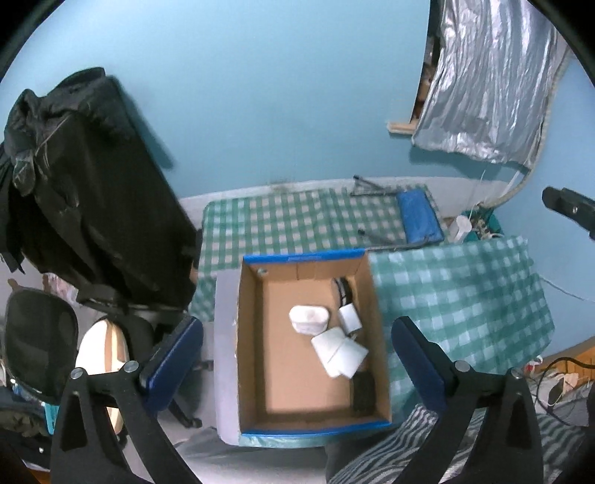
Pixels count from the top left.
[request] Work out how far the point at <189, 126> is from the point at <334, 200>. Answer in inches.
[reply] 28.2 in.
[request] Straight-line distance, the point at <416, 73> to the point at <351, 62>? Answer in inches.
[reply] 10.4 in.
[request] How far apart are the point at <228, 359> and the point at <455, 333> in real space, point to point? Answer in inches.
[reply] 19.8 in.
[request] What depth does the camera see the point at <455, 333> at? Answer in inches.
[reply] 15.8 in.
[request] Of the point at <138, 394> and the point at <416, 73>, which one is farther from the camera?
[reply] The point at <416, 73>.
